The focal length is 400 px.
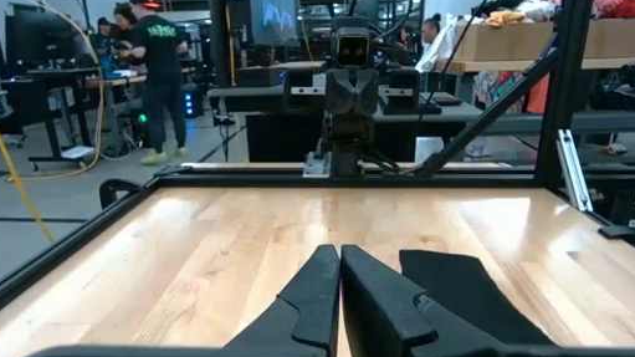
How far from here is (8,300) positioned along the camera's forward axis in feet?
1.409

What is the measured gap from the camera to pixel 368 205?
69.5cm

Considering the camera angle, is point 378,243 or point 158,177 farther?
point 158,177

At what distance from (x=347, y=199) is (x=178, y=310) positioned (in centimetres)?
38.3

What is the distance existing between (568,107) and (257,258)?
60.2 cm

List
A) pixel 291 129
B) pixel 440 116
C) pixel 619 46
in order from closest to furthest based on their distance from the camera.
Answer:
pixel 440 116
pixel 291 129
pixel 619 46

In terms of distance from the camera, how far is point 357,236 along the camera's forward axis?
579 millimetres

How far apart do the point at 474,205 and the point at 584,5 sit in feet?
1.220

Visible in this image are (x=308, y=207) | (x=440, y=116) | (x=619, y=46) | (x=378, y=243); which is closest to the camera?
(x=378, y=243)

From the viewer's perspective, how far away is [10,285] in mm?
441

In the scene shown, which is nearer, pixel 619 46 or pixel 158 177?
pixel 158 177

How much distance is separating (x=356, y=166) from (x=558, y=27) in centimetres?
41.5

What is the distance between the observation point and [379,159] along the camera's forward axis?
80.0cm

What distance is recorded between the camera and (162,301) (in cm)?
43.1

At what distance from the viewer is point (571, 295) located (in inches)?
16.98

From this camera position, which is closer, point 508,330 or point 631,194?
point 508,330

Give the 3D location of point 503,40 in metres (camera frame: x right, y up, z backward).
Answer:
(0.870, 0.642, -1.941)

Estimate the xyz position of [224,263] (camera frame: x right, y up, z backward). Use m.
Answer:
(-0.121, -0.110, -0.512)

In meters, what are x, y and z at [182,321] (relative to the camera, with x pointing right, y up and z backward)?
(-0.138, -0.146, -0.397)

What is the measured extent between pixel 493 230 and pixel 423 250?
5.34 inches

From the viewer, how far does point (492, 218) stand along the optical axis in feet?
2.087

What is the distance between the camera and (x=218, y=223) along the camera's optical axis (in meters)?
0.635

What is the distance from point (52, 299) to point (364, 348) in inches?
18.92
